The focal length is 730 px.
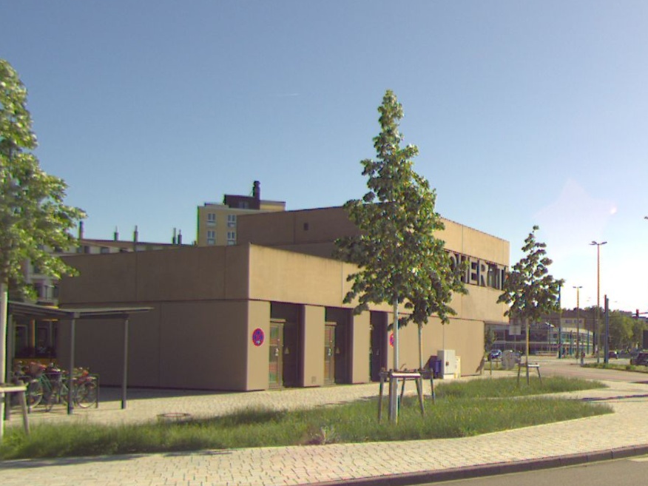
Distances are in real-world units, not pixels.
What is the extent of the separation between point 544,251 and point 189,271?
12349 mm

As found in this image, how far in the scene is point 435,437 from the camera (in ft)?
35.8

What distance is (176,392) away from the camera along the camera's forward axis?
876 inches

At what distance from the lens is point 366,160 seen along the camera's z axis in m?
14.1

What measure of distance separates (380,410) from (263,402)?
16.1 ft

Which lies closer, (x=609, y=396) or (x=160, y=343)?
(x=609, y=396)

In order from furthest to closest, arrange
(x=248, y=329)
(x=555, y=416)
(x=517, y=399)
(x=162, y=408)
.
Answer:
(x=248, y=329) → (x=162, y=408) → (x=517, y=399) → (x=555, y=416)

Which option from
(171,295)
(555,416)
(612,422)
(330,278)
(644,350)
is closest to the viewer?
(612,422)

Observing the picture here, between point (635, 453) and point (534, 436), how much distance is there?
1868mm

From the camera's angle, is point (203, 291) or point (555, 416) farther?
point (203, 291)

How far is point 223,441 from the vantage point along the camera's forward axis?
37.7ft

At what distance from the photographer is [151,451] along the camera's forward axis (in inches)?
418

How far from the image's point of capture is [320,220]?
34201 mm

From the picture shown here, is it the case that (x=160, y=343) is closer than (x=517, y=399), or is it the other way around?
(x=517, y=399)

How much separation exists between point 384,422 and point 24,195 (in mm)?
6796

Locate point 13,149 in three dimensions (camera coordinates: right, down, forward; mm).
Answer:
(-4724, -1353, 12918)

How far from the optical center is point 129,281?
2726 centimetres

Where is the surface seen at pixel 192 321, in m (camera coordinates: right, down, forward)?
(-4.22, 2.53, 25.40)

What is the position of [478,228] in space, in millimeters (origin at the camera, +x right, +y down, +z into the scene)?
(8315, -802, 39058)

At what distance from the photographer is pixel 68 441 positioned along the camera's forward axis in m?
11.6

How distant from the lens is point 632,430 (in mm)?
10885

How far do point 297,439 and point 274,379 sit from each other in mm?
14580

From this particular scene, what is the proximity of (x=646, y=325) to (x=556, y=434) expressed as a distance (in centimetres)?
5242
